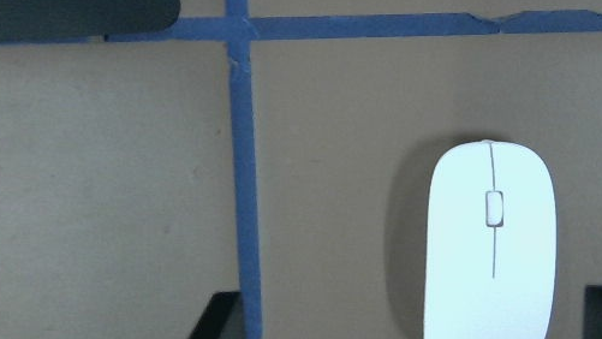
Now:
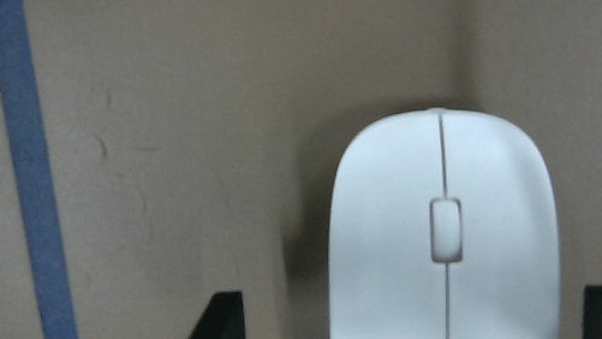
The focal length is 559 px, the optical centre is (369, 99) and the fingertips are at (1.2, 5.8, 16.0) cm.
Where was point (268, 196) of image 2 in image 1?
[383, 189]
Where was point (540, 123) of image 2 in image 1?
[544, 148]
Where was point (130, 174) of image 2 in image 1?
[302, 176]
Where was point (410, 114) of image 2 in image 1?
[473, 143]
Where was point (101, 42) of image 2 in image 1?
[293, 98]
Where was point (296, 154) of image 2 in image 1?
[401, 164]
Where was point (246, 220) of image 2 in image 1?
[369, 204]
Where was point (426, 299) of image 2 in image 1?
[482, 248]
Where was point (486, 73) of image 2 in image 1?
[514, 120]
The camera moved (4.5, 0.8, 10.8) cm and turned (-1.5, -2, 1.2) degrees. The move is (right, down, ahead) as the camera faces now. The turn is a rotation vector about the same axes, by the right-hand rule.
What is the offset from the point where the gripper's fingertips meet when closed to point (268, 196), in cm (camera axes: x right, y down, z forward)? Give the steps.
Same point in image 1: (383, 189)
Lens distortion: small
Without the rotation = (383, 189) rotated by (1.5, 2, -1.2) degrees = (404, 174)
Disparity in x = 404 - 268 = 136 px
Pixels from centre = 404 - 369 = 35 px
Depth = (focal length × move right - pixels from centre × move ahead) / disparity = (559 × 4.5 - 35 × 10.8) / 136 = (2515.5 - 378) / 136 = 2137.5 / 136 = 15.7 cm
Right of the camera = (x - centre x) × depth / focal length = (268 - 369) × 15.7 / 559 = -2.8 cm
Down from the camera = (y - centre y) × depth / focal length = (196 - 99) × 15.7 / 559 = 2.7 cm
From the fingertips = (right, down, depth) - fingertips = (-2.8, 2.7, 15.7) - (1.2, 5.8, 16.0) = (-4.0, -3.1, -0.3) cm
Between the fingers? no
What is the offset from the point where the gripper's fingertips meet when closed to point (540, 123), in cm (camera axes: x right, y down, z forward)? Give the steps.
Same point in image 1: (544, 148)
Lens distortion: small, but the parallax is too slight for a reliable depth
Estimated depth ≈ 15.3 cm
Right of the camera = (x - centre x) × depth / focal length = (540 - 369) × 15.3 / 559 = 4.7 cm
Down from the camera = (y - centre y) × depth / focal length = (123 - 99) × 15.3 / 559 = 0.7 cm
From the fingertips = (right, down, depth) - fingertips = (4.7, 0.7, 15.3) - (1.2, 5.8, 16.0) = (3.5, -5.1, -0.7) cm
Between the fingers? no
